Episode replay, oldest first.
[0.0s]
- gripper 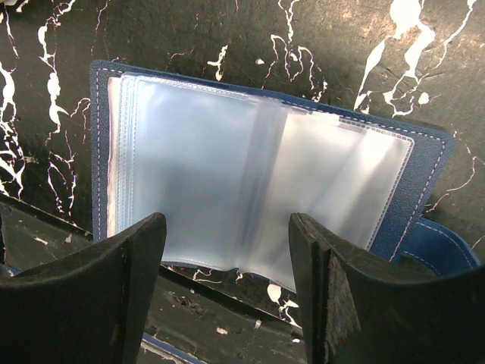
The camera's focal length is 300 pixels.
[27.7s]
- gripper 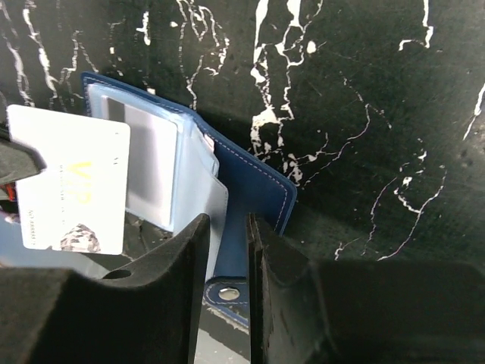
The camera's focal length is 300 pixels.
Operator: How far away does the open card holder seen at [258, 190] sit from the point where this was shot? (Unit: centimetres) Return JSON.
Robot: {"result_cm": 16.1}
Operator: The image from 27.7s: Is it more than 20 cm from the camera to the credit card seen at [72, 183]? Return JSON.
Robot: {"result": false}
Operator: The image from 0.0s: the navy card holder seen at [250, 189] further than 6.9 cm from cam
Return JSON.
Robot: {"result": true}
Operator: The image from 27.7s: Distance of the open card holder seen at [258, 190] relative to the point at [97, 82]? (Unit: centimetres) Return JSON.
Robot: {"result_cm": 11.9}
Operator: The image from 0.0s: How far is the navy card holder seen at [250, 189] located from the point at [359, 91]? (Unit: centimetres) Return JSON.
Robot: {"result_cm": 6.6}
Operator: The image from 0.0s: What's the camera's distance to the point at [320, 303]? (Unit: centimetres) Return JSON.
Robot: {"result_cm": 9.6}
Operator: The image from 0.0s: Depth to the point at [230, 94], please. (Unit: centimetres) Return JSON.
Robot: {"result_cm": 12.7}
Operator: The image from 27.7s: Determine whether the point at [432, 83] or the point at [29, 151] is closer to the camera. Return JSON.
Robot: {"result": "point at [432, 83]"}
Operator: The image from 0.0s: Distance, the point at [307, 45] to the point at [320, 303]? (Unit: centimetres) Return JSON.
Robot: {"result_cm": 10.4}
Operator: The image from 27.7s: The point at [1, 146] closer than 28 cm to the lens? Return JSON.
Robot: {"result": true}
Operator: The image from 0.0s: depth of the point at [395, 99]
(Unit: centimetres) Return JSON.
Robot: {"result_cm": 12.7}
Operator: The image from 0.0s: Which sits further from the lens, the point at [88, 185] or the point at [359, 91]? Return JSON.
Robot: {"result": "point at [88, 185]"}
